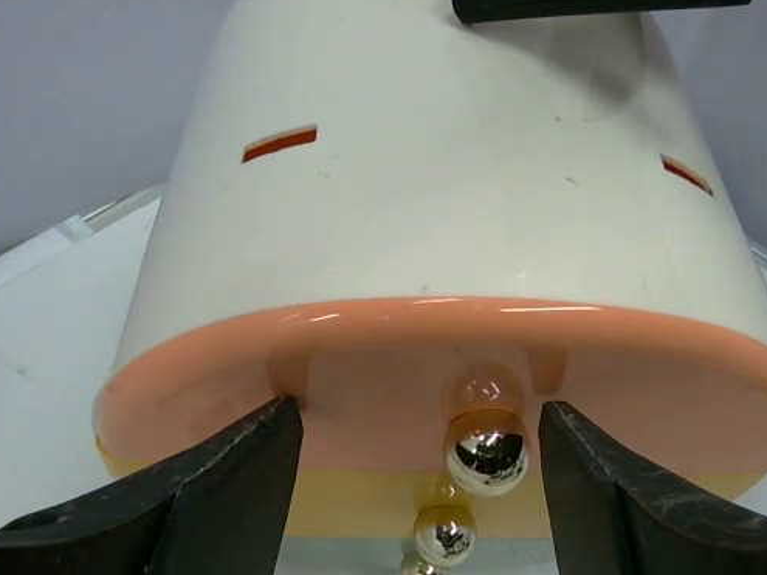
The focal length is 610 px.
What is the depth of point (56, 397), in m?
0.368
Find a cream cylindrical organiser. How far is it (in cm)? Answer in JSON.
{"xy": [431, 222], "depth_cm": 13.8}
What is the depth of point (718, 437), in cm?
16.6
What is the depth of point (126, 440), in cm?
16.5
